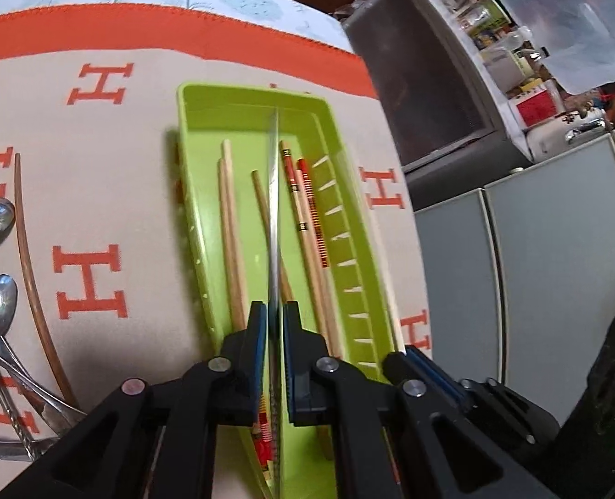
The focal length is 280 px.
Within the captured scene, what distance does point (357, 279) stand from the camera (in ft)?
0.68

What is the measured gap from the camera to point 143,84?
16.5 centimetres

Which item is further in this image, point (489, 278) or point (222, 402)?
point (489, 278)

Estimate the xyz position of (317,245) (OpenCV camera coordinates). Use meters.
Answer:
(0.008, -0.003, 0.217)

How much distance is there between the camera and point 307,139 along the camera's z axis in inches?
8.83

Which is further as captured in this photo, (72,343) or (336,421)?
(72,343)

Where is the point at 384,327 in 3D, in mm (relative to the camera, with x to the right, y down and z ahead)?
(56, 56, 193)

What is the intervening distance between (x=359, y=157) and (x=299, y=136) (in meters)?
0.08

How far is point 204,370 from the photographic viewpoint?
2.94 inches

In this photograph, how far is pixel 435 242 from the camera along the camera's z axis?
60.4 cm

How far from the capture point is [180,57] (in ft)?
0.61

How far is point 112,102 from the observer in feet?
0.49

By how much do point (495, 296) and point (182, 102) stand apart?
607 millimetres

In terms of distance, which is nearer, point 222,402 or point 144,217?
point 222,402

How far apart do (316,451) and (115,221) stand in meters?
0.23

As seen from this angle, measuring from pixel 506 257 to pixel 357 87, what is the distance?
0.44 metres

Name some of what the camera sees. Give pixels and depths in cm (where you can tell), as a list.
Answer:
- orange-and-beige H-patterned cloth (92, 200): 13.8 cm
- thin metal knife (274, 200)
- lime-green tray (188, 95): 14.7 cm
- brown chopstick (26, 265)

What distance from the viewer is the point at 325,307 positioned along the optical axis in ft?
0.69
